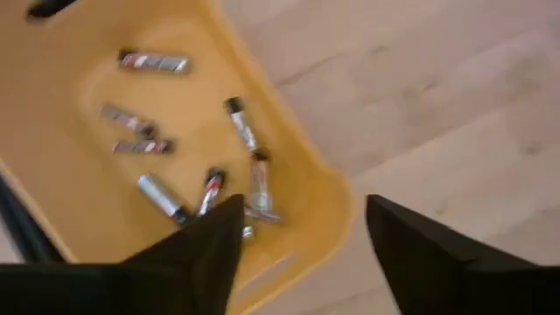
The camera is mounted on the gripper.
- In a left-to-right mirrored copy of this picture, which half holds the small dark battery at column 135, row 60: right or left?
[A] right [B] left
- A
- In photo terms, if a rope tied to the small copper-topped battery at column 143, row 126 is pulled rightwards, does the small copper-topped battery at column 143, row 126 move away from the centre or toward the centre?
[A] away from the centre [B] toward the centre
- B
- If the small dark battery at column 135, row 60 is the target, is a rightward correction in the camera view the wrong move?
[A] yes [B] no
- A
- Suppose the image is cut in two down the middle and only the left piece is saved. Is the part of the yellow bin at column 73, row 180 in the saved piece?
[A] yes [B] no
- A
